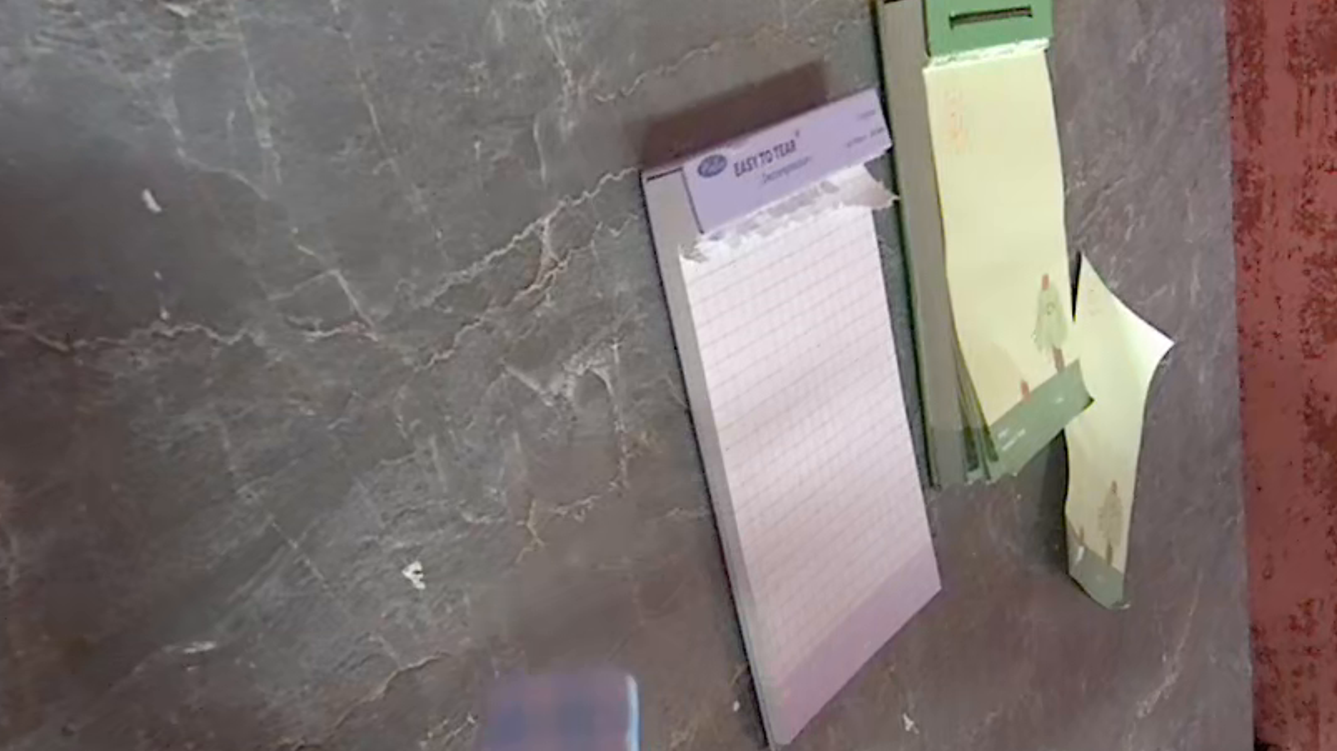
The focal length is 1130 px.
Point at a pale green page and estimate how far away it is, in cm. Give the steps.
Location: (1116, 343)
Endpoints: (1100, 602), (1125, 305)
Size in the image = sqrt((1125 - 1100)^2 + (602 - 305)^2) = 298 px
Real size ≈ 12.1 cm
Distance from the camera = focal length * real size / size in the image = 1130 * 12.1 / 298 = 45.9 cm
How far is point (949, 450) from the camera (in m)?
0.362
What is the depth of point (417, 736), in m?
0.222
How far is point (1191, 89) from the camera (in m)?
0.548
